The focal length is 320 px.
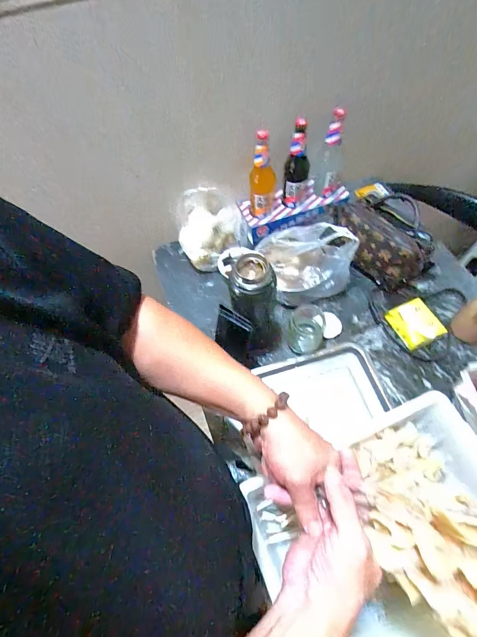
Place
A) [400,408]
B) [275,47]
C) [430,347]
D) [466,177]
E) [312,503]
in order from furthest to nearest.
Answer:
[466,177] > [430,347] > [400,408] > [275,47] > [312,503]

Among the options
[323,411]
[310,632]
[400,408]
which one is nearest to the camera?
[310,632]

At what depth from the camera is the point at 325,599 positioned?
280mm

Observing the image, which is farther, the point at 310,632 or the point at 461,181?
the point at 461,181

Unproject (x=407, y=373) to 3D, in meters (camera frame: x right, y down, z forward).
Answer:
(0.366, 0.119, 0.690)

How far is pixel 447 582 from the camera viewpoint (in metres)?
0.269

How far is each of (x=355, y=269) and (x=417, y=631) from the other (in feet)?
2.111

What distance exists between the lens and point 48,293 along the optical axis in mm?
293

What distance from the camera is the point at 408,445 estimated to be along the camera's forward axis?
1.812 feet

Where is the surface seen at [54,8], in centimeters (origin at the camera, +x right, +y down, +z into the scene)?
(-22.0, -37.0, 38.1)

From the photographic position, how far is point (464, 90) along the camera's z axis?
2.222 feet

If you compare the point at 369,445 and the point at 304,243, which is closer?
the point at 369,445

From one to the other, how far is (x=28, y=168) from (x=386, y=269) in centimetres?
83.6

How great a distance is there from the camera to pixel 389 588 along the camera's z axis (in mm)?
481

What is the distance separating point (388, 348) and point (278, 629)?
57.2 cm

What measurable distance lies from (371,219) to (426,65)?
296 millimetres

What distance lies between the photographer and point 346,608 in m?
0.274

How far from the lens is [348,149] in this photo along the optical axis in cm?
76.4

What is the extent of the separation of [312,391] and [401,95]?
0.650 metres

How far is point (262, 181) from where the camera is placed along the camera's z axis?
83.6cm

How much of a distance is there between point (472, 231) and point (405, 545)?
1.042 m

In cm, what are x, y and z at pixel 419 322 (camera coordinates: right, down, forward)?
(39.7, 0.9, 69.9)

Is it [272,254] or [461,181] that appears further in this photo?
[461,181]
